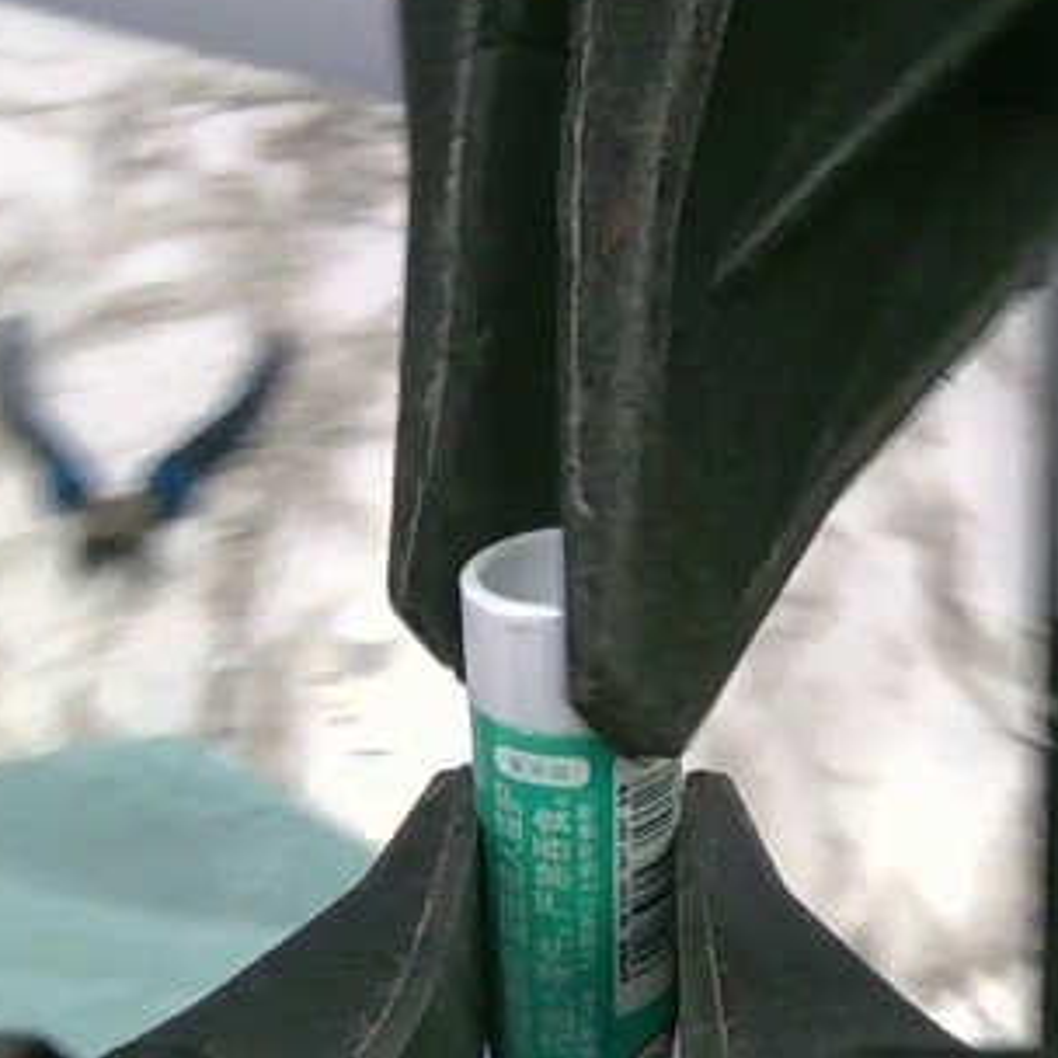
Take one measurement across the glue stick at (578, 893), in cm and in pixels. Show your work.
Actual size ≈ 1.5 cm
Opposite edges: (484, 899), (672, 888)
Size in the image = √((672 - 484)² + (899 - 888)²) = 188 px
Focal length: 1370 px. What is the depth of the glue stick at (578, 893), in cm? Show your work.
Distance = focal length × actual size / size in the image = 1370 × 1.5 / 188 = 10.9 cm
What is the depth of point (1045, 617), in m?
0.59
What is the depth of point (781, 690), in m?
0.54
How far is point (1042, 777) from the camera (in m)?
0.54
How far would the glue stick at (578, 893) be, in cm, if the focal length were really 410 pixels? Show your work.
Distance = focal length × actual size / size in the image = 410 × 1.5 / 188 = 3.3 cm
